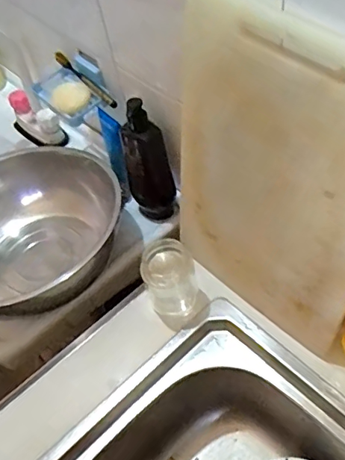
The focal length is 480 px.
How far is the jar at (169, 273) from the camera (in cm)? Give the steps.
Opposite edges: (162, 238), (176, 317)
Real size ≈ 11.3 cm
Size in pixels = √((176 − 162)² + (317 − 238)²) = 80 px
Depth = focal length × real size ÷ size in pixels = 480 × 11.3 ÷ 80 = 67.8 cm
